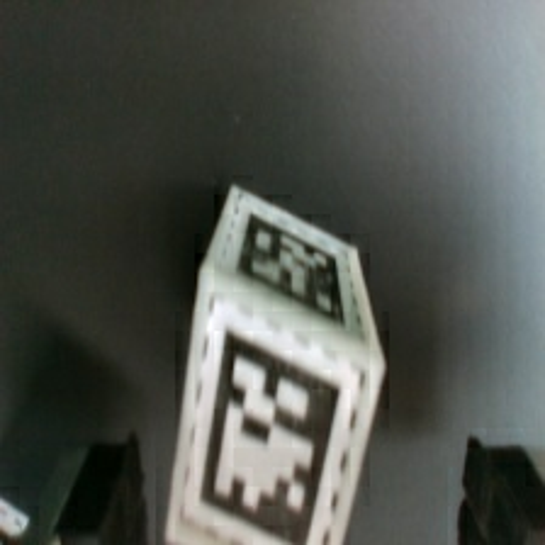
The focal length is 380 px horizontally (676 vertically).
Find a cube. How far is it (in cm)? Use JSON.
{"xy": [285, 375], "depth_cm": 6.3}
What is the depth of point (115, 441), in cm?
10.3
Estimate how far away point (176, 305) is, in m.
0.095
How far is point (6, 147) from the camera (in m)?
0.089
